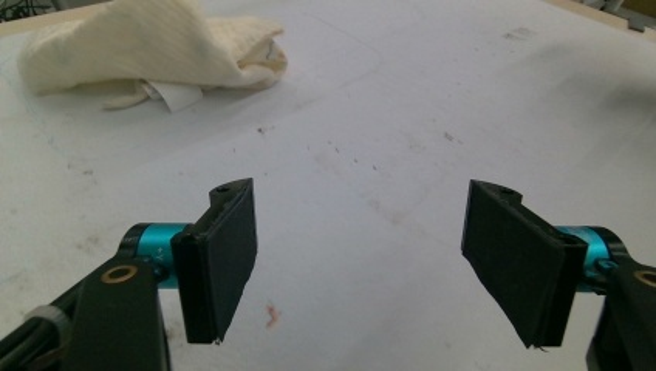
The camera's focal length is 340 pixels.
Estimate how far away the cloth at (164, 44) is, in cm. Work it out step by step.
True size ≈ 17.5 cm
Endpoints: (23, 48), (272, 41)
Size in pixels = √((272 - 23)² + (48 - 41)²) = 249 px
Distance from the camera = focal length × true size / size in pixels = 340 × 17.5 / 249 = 23.9 cm
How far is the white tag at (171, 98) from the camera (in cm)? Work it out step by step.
True size ≈ 2.0 cm
Endpoints: (171, 110), (173, 84)
Size in pixels = √((173 - 171)² + (110 - 84)²) = 26 px
Distance from the camera = focal length × true size / size in pixels = 340 × 2.0 / 26 = 26.2 cm
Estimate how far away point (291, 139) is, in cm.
24.9
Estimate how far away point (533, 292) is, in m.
0.073
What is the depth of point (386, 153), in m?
0.249
